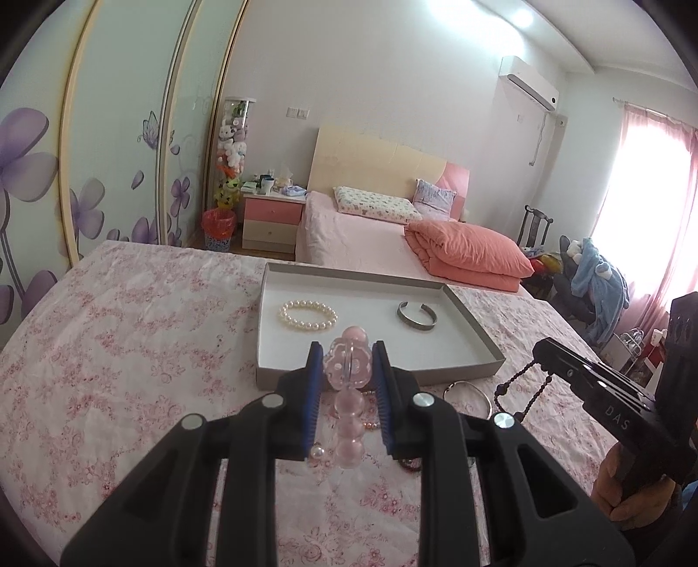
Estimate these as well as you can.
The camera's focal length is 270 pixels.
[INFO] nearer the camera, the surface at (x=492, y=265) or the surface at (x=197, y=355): the surface at (x=197, y=355)
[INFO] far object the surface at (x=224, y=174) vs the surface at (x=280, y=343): the surface at (x=224, y=174)
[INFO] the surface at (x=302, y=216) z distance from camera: 1.9m
